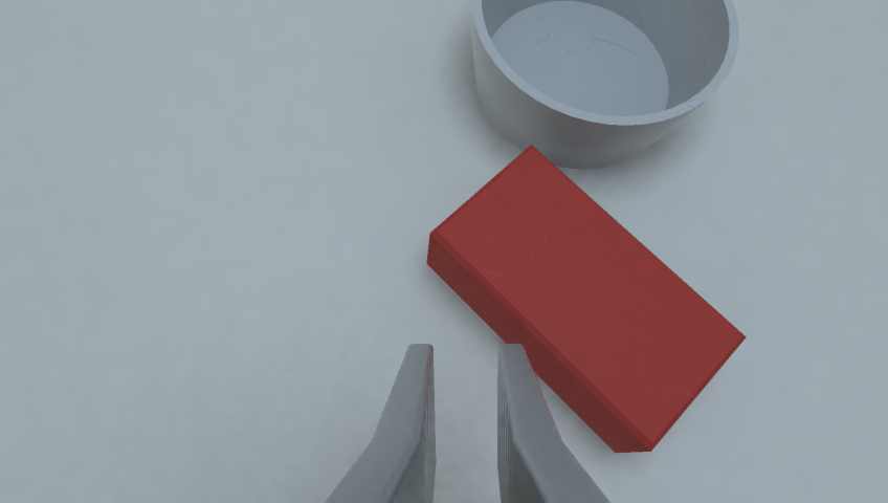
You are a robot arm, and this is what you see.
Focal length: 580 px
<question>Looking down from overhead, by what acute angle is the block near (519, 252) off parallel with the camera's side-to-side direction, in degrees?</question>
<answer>46 degrees</answer>
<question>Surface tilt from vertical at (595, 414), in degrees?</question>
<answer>0 degrees</answer>
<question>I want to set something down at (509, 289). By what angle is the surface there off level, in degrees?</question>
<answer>0 degrees</answer>
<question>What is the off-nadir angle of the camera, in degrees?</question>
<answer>20 degrees</answer>
